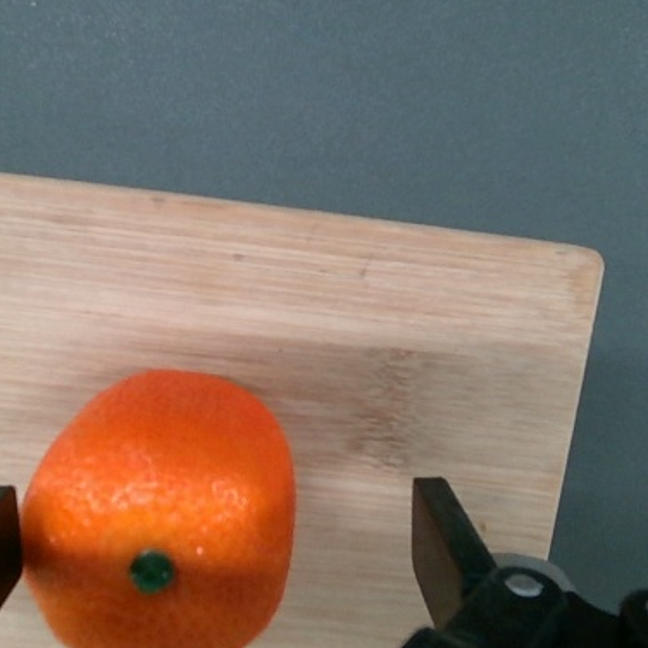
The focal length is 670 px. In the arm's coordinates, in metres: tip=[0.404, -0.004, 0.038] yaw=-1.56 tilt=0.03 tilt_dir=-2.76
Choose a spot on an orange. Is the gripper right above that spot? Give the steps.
Orange: pixel (162, 514)
Going straight down, the gripper lands at: (220, 523)
Gap right in the image ≈ -0.010 m
Gap up in the image ≈ 0.015 m
Image right, in the arm's axes = (cos(yaw), sin(yaw)) = (cos(-1.56), sin(-1.56)) = (0.011, -1.000)
Image up, in the arm's axes = (-sin(yaw), cos(yaw)) = (1.000, 0.011)
Move = gap right · image right + gap up · image up = -0.010 · (0.011, -1.000) + 0.015 · (1.000, 0.011) = (0.015, 0.010) m
New position = tip + move = (0.404, -0.004) + (0.015, 0.010) = (0.419, 0.006) m
Length of the move = √(0.015² + 0.010²) = 0.018 m
Lined up (within 0.02 m)? 0.018 < 0.02, so yes
